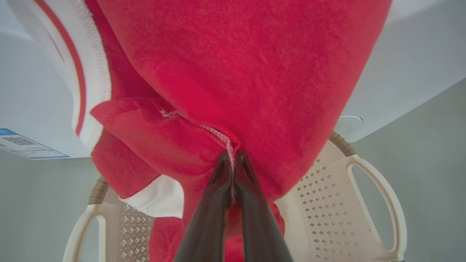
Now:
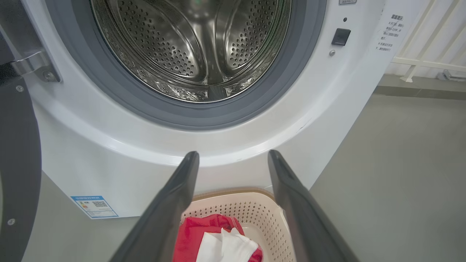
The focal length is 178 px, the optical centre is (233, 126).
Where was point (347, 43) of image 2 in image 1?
out of view
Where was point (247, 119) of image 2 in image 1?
out of view
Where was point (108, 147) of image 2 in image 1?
out of view
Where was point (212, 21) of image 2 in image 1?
out of view
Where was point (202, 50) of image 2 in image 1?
out of view
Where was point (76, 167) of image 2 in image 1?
out of view
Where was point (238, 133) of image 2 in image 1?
out of view
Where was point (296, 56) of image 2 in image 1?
out of view
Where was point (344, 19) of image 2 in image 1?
out of view
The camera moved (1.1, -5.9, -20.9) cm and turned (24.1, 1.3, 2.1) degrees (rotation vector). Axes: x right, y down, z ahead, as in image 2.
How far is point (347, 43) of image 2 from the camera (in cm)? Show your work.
In image 1: out of view, so can't triangulate
Depth by eye ≈ 24.9 cm
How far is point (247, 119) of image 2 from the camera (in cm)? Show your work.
In image 1: out of view, so can't triangulate
Depth by eye ≈ 31.4 cm
